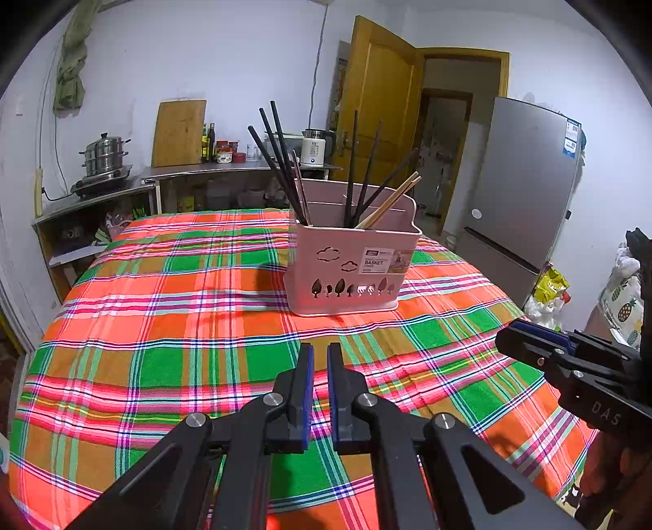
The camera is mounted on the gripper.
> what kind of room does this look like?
it looks like a home kitchen with white walls.
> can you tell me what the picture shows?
a pink plastic basket holding chopsticks sits on a table with a bright plaid cloth, with black gripper jaws in front and a fridge, an open door and cookware behind.
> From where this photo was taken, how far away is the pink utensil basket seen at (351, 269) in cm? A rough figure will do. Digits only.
28
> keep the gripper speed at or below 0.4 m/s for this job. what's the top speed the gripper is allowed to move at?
it can go up to 0.4 m/s.
